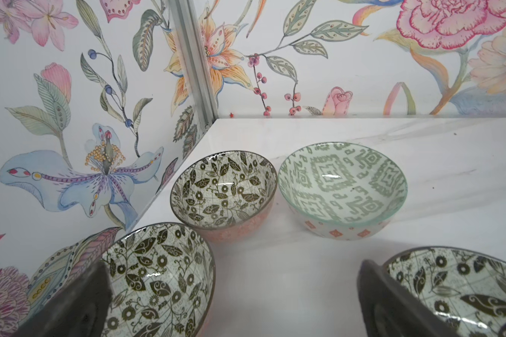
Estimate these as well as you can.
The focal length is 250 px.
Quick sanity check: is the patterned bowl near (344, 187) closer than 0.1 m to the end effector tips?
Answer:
No.
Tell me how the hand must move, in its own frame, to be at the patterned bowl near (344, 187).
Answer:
Right: 0.131 m, then down: 0.099 m, then forward: 0.174 m.
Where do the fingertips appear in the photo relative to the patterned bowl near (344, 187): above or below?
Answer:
Below.
